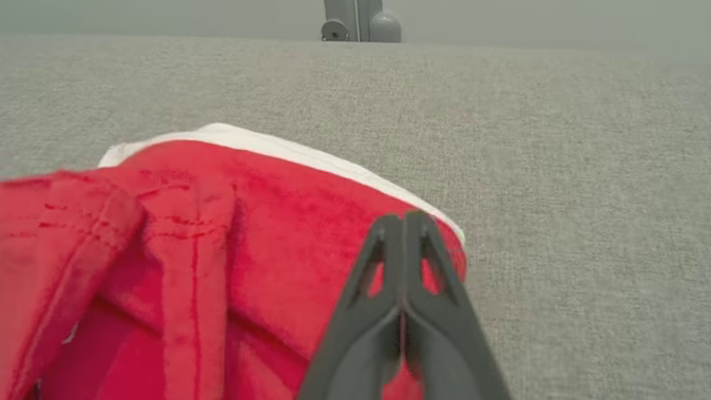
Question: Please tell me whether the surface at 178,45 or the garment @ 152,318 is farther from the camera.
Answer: surface at 178,45

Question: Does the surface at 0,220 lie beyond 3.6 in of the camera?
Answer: yes

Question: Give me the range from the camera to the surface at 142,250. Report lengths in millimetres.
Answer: 143

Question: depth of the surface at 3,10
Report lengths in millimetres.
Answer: 732

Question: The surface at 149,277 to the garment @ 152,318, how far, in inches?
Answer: 0.4

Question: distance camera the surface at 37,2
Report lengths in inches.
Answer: 28.2

